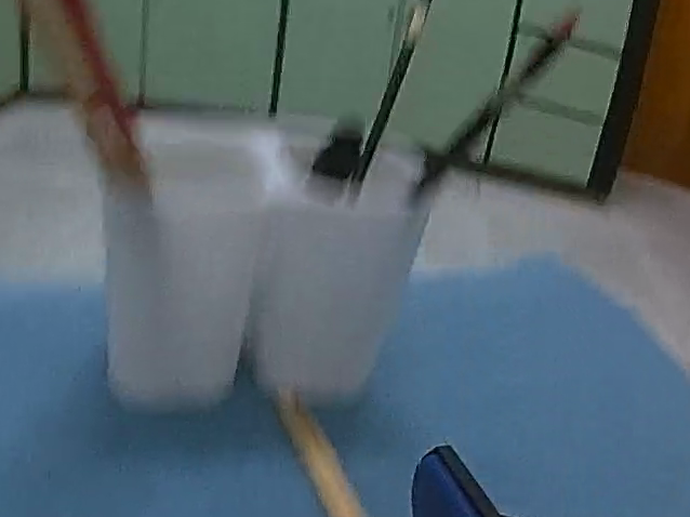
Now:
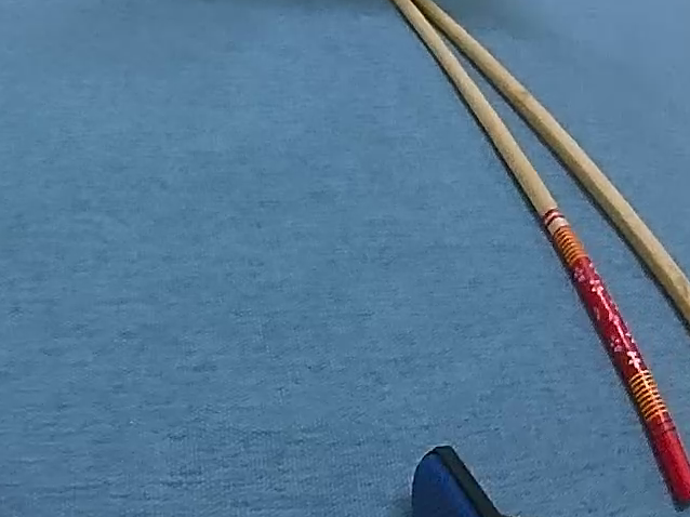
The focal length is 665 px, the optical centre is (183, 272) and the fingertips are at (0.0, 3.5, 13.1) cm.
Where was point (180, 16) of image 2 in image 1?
[91, 482]
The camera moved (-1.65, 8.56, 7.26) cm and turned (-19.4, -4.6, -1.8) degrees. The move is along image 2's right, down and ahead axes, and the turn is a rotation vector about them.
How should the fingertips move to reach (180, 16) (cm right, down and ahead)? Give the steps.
Same point in image 1: (91, 482)
Lens distortion: too large to triangulate
Estimated depth ~ 22.8 cm
Right of the camera ~ -0.1 cm
Down from the camera ~ -9.3 cm
Offset = (right, down, depth) - fingertips = (-0.1, -9.3, 22.8) - (0.0, 3.5, 13.1) = (-0.1, -12.8, 9.7) cm
Between the fingers? no
